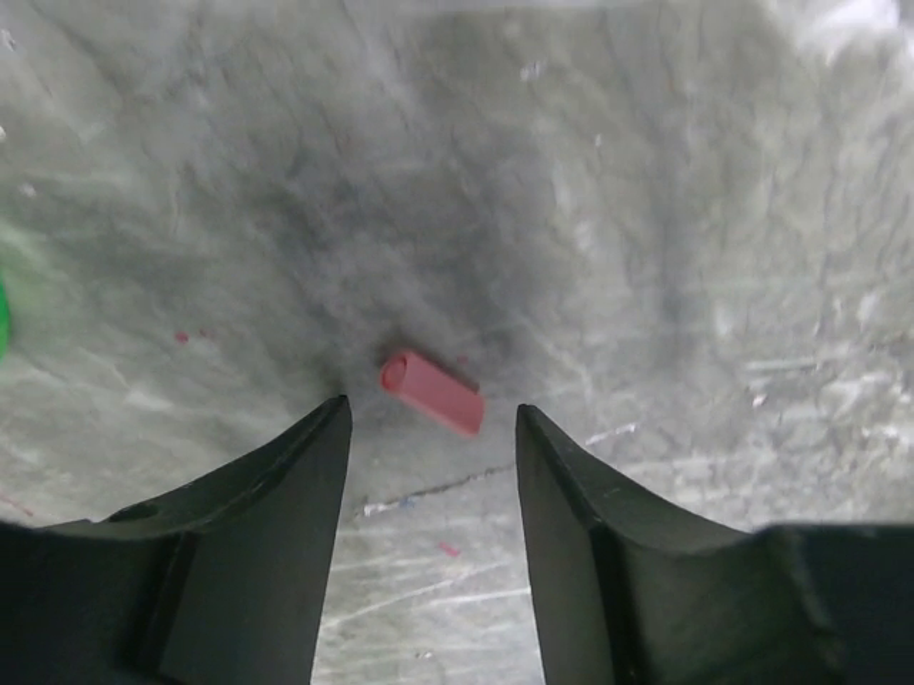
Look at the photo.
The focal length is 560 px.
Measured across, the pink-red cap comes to 1.2 cm.
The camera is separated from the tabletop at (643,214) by 12.4 cm.
